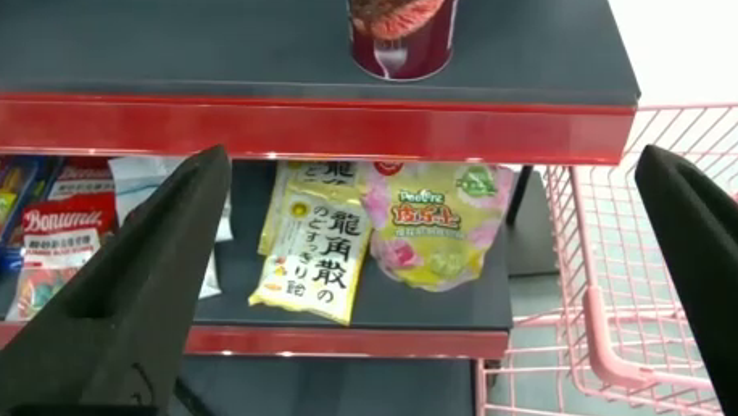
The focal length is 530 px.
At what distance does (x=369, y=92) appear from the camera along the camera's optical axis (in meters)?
0.315

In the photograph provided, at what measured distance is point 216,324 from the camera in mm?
682

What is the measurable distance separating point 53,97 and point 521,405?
0.971m

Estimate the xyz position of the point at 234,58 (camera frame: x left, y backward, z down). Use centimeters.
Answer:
(8.5, -33.3, -9.5)

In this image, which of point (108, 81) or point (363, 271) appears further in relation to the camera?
point (363, 271)

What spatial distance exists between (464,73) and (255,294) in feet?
1.507

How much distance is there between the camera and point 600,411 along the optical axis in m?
1.044

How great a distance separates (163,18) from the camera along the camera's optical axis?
36.1 centimetres

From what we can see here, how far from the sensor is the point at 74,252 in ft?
2.295

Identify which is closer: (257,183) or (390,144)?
(390,144)

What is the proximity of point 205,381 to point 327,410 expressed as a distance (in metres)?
0.244

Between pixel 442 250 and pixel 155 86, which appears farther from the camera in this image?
pixel 442 250

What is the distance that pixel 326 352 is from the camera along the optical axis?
0.692 m

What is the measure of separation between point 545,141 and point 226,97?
0.655 ft

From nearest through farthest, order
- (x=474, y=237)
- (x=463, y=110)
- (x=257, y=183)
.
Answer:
(x=463, y=110) < (x=474, y=237) < (x=257, y=183)

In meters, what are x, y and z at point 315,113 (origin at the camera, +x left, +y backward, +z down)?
(0.033, -0.320, -0.058)

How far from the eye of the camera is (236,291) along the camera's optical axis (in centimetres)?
70.1

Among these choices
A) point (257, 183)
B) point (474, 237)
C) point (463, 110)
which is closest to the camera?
point (463, 110)

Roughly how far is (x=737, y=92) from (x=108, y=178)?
1813 mm

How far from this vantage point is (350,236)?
0.714 metres

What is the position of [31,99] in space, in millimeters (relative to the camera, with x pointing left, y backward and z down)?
(207, -327, -67)

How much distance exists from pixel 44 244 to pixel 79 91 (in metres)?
0.472

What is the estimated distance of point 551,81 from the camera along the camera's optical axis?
1.035 feet
